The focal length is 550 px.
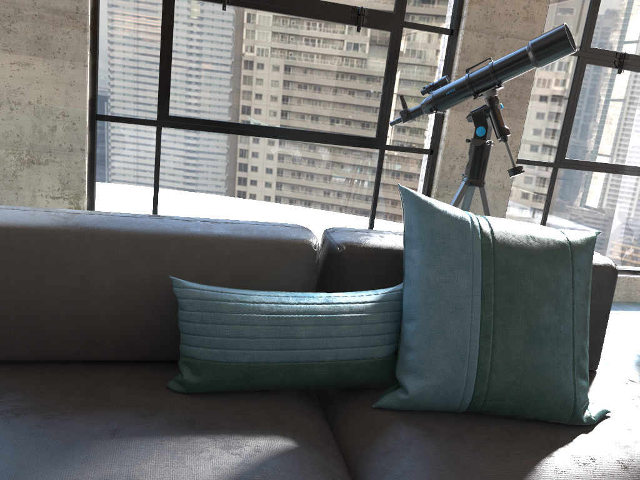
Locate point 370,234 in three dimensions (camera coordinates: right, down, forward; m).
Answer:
(0.13, -0.02, 1.47)

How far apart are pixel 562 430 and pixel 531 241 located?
42 cm

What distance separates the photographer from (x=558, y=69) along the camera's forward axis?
310 centimetres

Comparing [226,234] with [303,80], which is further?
[303,80]

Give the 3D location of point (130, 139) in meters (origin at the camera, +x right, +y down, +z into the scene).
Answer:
(-0.91, -0.48, 2.66)

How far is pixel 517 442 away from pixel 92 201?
7.33 ft

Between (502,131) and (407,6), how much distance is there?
0.95 m

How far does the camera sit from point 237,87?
2.71 metres

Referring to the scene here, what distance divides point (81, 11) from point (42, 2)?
157 mm

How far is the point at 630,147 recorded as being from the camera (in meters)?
3.34

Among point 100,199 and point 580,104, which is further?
point 580,104

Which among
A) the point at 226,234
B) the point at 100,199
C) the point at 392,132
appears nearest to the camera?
the point at 226,234

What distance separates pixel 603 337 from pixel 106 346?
1.30 meters

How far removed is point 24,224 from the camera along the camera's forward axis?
3.90ft

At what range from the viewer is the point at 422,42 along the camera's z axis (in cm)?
287

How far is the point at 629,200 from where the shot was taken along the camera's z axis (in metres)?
3.45

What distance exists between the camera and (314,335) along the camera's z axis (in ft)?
3.90

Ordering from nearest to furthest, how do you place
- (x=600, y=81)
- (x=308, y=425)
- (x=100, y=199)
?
(x=308, y=425) → (x=100, y=199) → (x=600, y=81)

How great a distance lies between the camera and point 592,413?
1.23 m

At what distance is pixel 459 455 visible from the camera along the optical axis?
1.06 meters

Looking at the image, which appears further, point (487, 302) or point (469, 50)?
point (469, 50)

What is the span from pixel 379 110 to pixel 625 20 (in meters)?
1.52

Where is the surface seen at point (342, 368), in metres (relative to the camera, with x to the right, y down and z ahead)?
(0.05, 0.28, 1.21)
